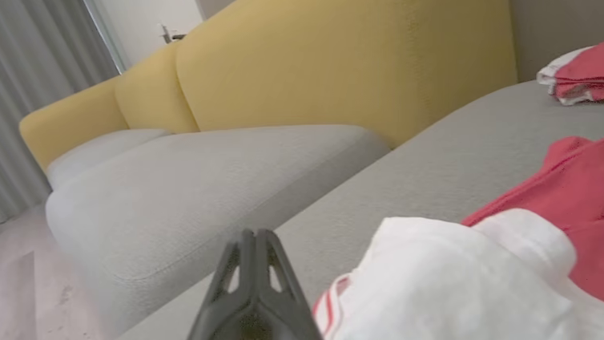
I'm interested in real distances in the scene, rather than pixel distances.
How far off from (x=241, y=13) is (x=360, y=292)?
1005 millimetres

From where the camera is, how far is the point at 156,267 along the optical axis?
50.6 centimetres

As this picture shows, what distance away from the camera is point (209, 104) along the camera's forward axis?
141.7 centimetres

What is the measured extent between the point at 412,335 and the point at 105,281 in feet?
1.74

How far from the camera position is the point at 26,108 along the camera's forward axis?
2920 mm

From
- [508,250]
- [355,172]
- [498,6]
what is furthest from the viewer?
[498,6]

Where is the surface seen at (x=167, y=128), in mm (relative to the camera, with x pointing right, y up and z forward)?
(-652, 203, 1867)

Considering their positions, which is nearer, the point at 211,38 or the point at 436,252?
the point at 436,252

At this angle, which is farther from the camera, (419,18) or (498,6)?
(498,6)

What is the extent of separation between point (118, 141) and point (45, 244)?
0.70m

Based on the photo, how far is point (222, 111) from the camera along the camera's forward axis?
4.437 feet

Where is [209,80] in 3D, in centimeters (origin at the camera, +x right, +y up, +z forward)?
(-31.6, 30.4, 133.7)

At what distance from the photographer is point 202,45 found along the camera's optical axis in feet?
4.26

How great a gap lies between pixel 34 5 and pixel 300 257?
362.1 cm

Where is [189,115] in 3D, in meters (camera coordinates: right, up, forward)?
(-0.480, 0.235, 1.652)

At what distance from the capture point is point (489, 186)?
1.099ft

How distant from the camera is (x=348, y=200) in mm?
411

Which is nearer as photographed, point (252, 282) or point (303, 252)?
point (252, 282)

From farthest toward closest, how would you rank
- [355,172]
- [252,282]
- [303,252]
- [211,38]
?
[211,38], [355,172], [303,252], [252,282]

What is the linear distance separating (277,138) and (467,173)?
499 millimetres

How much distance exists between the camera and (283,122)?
1077mm

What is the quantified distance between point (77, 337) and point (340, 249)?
1.04 meters

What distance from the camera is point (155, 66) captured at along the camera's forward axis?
1.70 m
